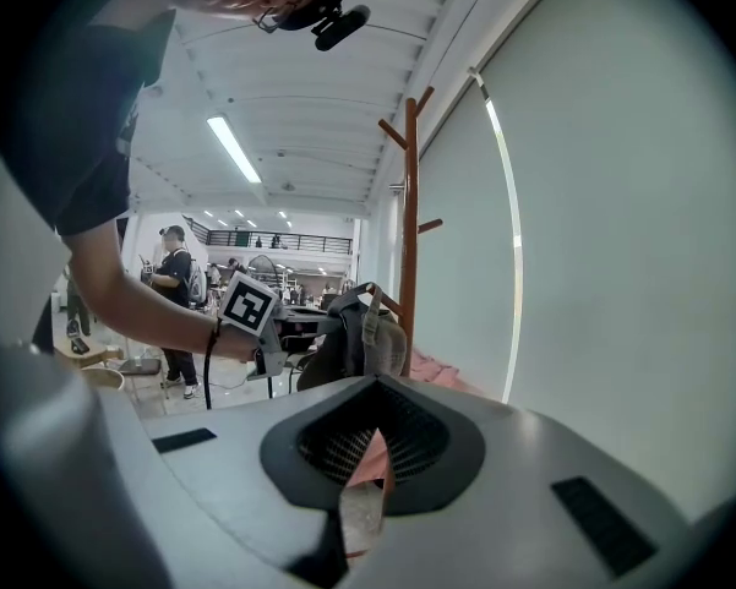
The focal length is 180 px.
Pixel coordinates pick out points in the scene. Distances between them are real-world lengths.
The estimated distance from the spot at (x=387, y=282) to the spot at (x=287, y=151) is 2.30 m.
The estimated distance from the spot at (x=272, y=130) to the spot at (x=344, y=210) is 2.00 m.
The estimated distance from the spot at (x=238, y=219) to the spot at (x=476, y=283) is 5.04 m.
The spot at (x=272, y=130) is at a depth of 1.62 m.
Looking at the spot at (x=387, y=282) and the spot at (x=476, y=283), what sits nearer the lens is the spot at (x=476, y=283).
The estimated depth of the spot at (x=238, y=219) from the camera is 3.80 m.
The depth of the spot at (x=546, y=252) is 0.47 m.
